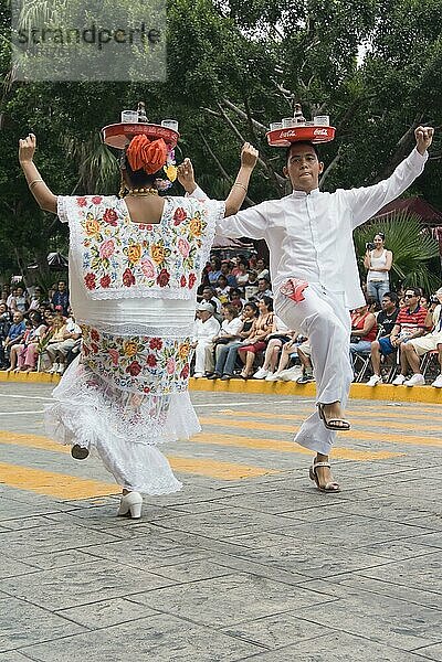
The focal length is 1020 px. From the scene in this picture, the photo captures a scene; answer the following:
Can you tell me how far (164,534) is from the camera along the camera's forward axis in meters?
4.69

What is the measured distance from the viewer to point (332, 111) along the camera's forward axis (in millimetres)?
22219

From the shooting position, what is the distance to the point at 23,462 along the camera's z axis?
7133mm

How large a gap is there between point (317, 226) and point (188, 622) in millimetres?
3190

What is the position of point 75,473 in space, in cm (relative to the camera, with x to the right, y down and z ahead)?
(-94, 92, 658)

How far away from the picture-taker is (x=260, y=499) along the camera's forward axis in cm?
554

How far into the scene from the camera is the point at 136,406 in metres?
5.07

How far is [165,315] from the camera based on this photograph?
5.12 meters

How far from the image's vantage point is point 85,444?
4828mm

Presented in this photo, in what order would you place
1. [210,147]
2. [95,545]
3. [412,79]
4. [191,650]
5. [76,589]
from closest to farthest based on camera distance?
[191,650]
[76,589]
[95,545]
[412,79]
[210,147]

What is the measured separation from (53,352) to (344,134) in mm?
8226

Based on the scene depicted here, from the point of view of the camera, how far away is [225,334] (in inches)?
648

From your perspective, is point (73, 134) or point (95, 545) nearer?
point (95, 545)

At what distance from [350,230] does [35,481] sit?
246cm

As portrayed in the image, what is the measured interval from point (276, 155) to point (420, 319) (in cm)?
1176

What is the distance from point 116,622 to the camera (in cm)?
333

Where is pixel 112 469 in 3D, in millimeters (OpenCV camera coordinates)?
(-534, 680, 5004)

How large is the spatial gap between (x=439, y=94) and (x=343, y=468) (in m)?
15.4

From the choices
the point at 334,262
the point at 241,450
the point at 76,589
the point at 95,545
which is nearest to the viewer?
the point at 76,589

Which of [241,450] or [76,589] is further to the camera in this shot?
[241,450]

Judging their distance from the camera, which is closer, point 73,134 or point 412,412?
point 412,412

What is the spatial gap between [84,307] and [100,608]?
1923mm

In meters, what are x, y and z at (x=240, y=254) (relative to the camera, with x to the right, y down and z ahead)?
(0.51, -2.03, 27.02)
